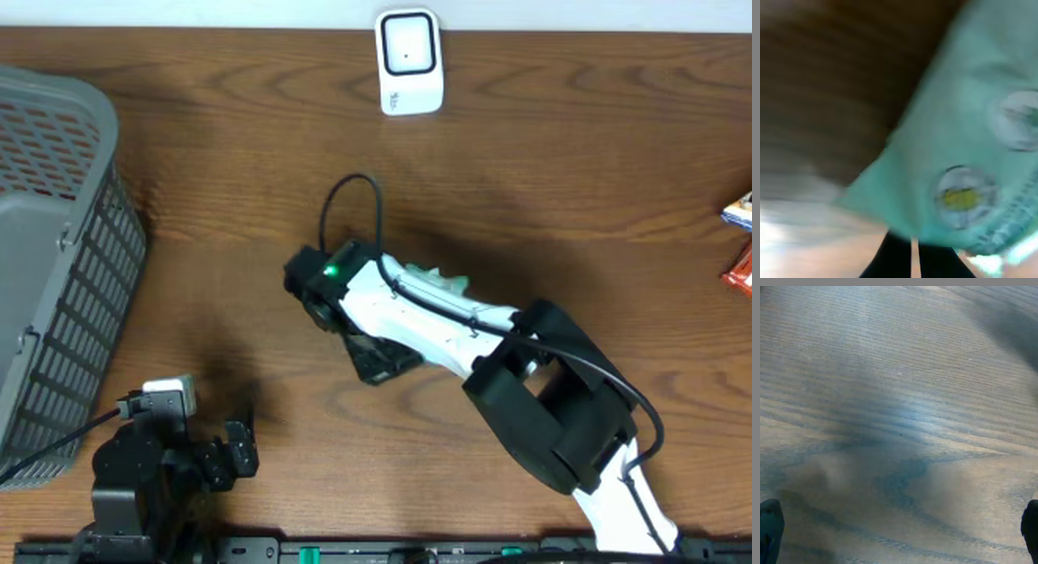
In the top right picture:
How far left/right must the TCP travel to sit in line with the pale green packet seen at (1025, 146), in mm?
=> 34 mm right
